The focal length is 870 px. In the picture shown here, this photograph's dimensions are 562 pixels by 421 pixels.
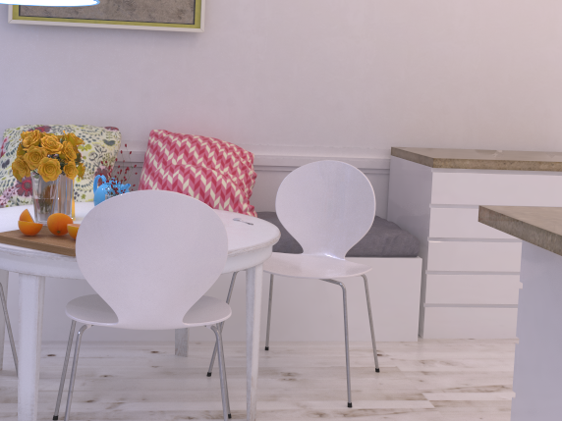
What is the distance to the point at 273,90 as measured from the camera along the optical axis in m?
4.53

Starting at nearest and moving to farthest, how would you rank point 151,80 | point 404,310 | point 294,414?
point 294,414
point 404,310
point 151,80

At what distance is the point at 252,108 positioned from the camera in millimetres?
4528

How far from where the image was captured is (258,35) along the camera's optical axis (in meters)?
4.48

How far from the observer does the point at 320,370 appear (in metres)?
3.60

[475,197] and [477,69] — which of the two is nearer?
[475,197]

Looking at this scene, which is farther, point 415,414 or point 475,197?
point 475,197

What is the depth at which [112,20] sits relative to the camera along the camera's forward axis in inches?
168

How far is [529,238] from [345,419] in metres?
1.23

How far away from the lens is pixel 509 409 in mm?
3279

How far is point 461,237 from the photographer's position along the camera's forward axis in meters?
4.11

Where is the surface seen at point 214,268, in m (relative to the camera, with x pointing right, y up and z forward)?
(-0.19, -0.17, 2.55)

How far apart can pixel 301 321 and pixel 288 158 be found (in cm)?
99

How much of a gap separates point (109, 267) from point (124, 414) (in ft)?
2.54

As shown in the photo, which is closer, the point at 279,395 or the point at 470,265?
the point at 279,395

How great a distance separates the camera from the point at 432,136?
472 centimetres

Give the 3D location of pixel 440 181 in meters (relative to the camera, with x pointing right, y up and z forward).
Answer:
(0.73, 0.14, 4.03)

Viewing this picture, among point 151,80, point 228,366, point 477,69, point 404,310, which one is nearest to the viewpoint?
point 228,366

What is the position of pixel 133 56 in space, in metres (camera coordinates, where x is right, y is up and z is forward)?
(-0.76, 0.79, 4.38)

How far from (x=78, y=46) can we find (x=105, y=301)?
218cm

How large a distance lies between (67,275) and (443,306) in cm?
211

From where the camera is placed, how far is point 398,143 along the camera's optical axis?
469 centimetres

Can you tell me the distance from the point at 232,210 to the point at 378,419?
1.34 meters
